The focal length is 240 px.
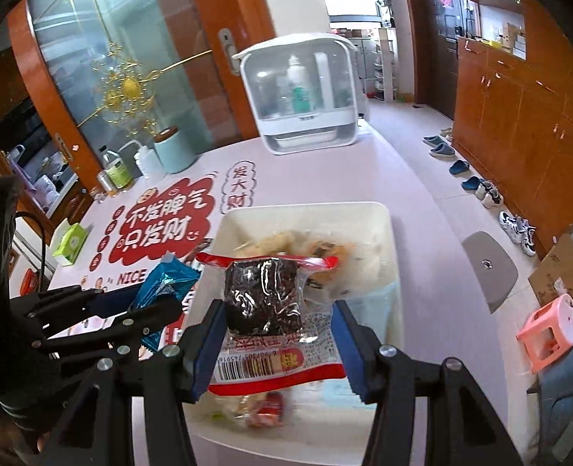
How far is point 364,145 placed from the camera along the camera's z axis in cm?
56.1

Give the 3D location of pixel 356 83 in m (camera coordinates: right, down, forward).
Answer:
(0.166, -0.350, 0.456)

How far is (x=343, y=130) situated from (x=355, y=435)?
1.990ft

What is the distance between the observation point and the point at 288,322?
4.52 inches

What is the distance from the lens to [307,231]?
1.201 ft

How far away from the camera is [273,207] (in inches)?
13.47

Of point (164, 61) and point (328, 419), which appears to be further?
point (164, 61)

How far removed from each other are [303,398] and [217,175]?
1.806ft

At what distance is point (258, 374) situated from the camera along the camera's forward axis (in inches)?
4.26

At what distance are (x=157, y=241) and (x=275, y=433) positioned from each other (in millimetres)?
457

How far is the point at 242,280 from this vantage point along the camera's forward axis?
0.119 m

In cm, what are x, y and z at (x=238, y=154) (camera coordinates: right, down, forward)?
(-13.8, -23.1, 65.8)

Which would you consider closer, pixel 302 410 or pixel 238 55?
pixel 302 410

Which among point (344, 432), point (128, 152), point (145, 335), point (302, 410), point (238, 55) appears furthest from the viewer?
point (128, 152)

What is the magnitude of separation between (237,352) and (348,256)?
8.86 inches

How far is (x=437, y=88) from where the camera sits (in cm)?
205.1

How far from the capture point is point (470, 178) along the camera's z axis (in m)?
1.347
